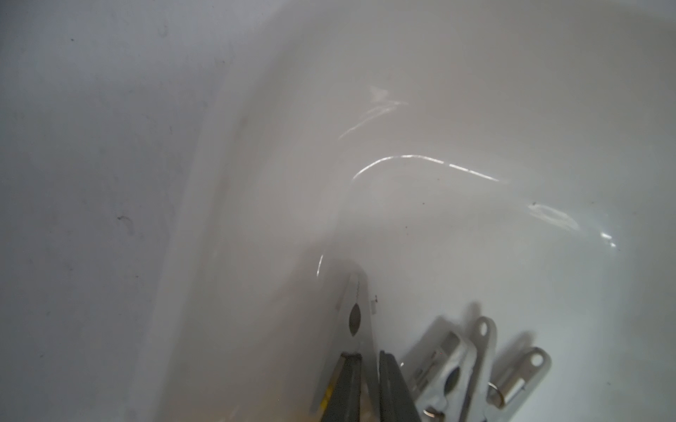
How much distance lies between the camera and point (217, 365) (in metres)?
0.103

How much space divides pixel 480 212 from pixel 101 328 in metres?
0.171

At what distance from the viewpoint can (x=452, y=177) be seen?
3.97 inches

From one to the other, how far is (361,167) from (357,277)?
44mm

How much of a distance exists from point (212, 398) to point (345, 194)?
102mm

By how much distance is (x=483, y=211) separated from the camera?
0.334 feet

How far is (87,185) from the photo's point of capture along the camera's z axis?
0.337 ft

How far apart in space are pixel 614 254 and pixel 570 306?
1.13 inches

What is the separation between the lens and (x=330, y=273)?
103 millimetres

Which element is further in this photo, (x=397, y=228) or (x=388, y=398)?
(x=397, y=228)

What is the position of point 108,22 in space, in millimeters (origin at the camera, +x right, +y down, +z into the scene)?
(-108, -83, 103)

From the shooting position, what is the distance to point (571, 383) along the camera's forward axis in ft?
0.341

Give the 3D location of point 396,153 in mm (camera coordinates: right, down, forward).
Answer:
(17, -29, 100)

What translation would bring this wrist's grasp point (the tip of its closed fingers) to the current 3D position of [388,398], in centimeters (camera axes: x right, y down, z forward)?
(0.9, -0.4, -2.8)

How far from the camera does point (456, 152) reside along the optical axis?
3.93 inches

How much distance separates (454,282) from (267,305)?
82 millimetres

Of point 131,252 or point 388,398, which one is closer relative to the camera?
point 388,398

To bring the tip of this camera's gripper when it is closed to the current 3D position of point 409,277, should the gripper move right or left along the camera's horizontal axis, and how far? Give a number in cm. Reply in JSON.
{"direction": "right", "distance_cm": 2.3}

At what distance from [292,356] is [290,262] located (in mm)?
38

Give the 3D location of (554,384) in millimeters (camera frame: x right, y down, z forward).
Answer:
(87, 65, 104)

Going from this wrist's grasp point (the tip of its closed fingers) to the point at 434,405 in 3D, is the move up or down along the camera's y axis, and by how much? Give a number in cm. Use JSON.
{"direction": "down", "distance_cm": 2.2}

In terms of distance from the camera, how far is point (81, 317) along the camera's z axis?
0.103 metres

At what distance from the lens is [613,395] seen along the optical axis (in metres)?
0.104

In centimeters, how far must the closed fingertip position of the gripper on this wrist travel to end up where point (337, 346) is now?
1.0

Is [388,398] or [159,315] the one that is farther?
[159,315]
